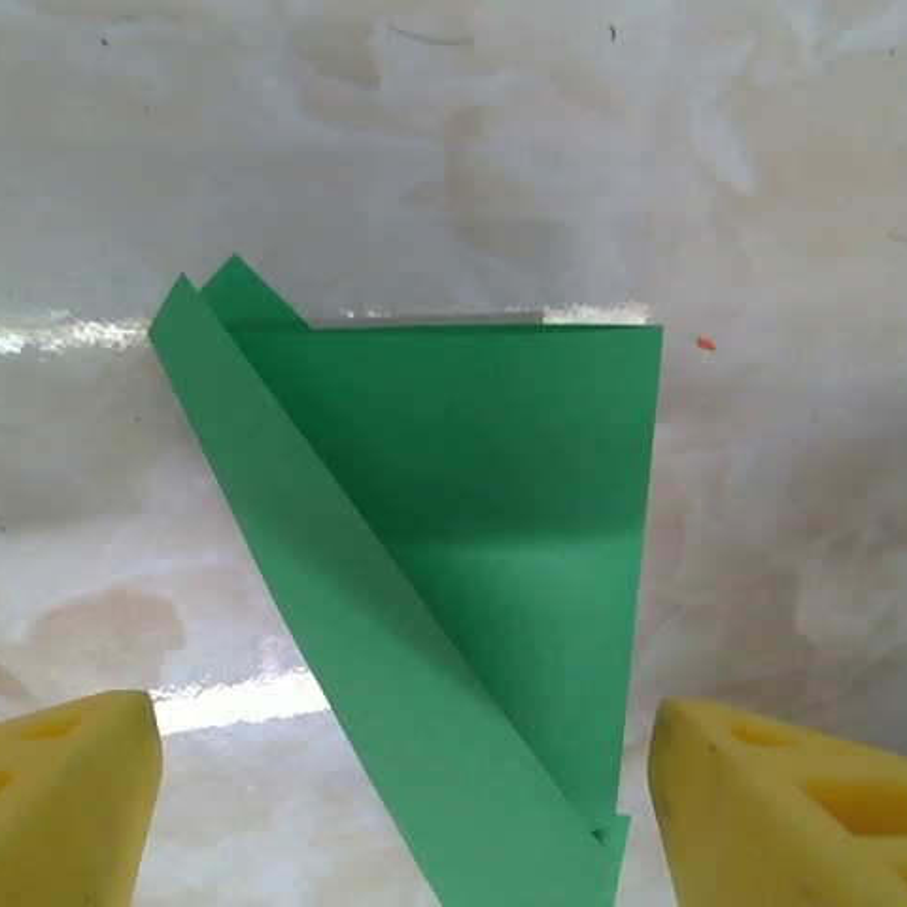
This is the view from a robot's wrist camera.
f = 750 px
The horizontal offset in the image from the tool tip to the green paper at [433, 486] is 4 millimeters right.
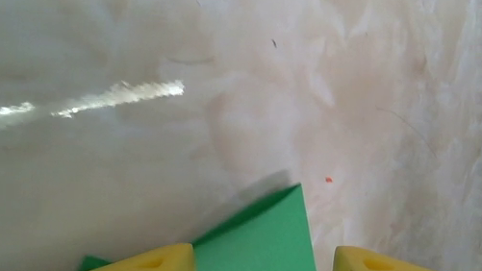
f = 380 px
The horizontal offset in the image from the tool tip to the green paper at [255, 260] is 3 millimeters left.
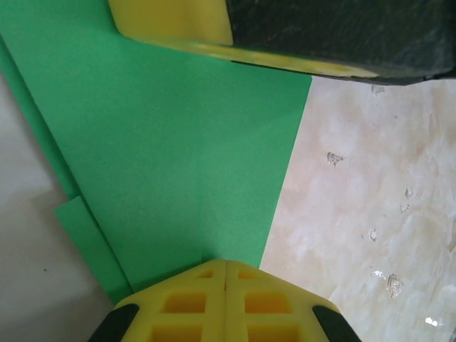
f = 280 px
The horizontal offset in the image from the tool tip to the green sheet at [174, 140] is 15 millimeters left.
